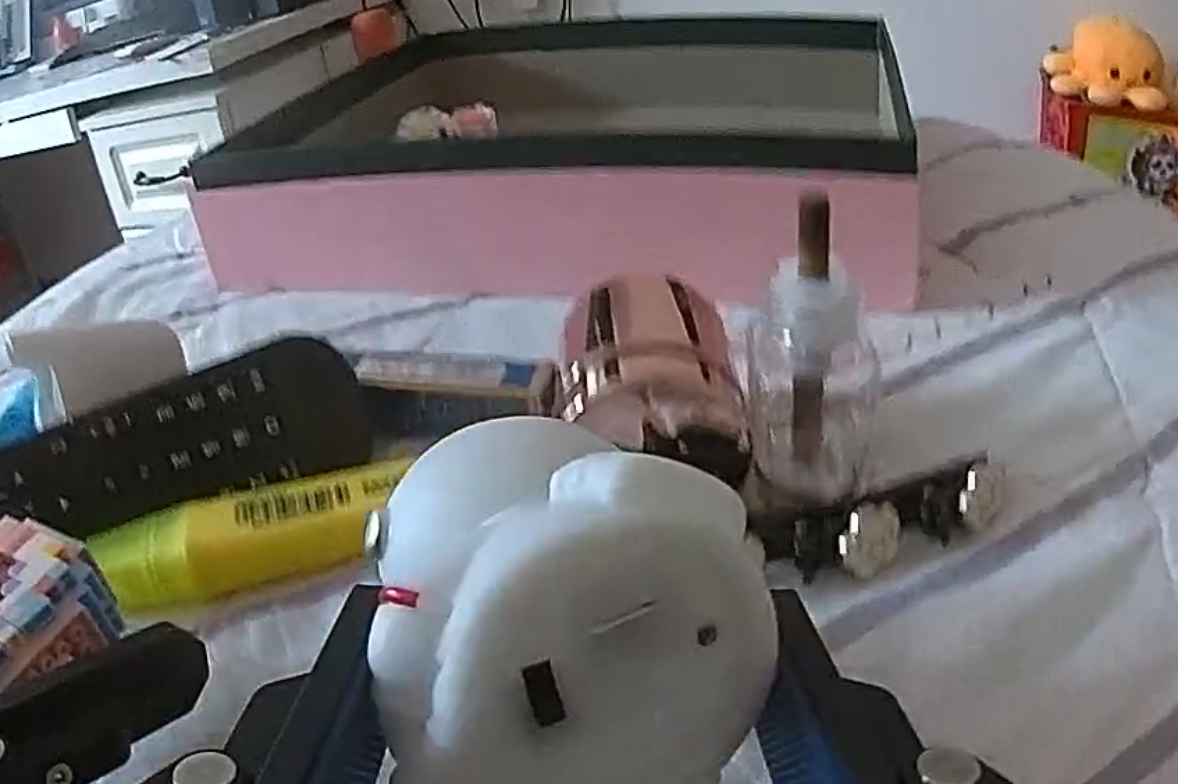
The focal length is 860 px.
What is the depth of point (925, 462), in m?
0.199
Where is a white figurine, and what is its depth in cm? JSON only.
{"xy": [573, 637], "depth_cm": 9.2}
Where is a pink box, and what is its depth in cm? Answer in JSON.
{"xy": [666, 148], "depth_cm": 26.1}
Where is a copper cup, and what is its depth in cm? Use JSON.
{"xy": [651, 380], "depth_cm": 18.3}
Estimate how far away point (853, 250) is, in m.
0.259
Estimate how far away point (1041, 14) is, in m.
1.098
